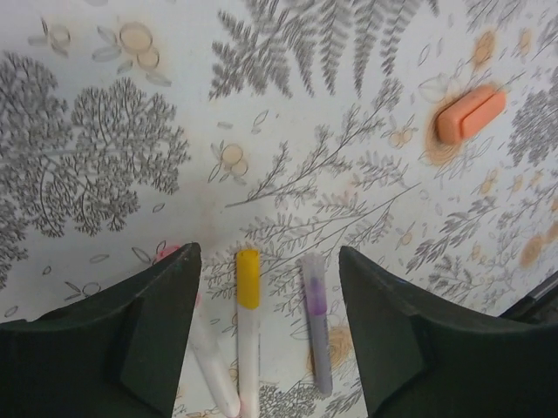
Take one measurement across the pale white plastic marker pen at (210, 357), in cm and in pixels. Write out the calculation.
True size ~ 1.3 cm
Opposite edges: (198, 362), (220, 354)
Size in pixels = sqrt((220 - 198)**2 + (362 - 354)**2) = 23 px
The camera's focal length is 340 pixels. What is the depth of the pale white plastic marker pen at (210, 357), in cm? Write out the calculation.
Distance = focal length * true size / size in pixels = 340 * 1.3 / 23 = 19.2 cm
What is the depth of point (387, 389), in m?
0.088
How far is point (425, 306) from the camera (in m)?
0.081
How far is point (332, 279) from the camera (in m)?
0.221
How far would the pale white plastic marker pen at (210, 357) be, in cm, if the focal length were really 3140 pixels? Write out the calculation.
Distance = focal length * true size / size in pixels = 3140 * 1.3 / 23 = 177.5 cm
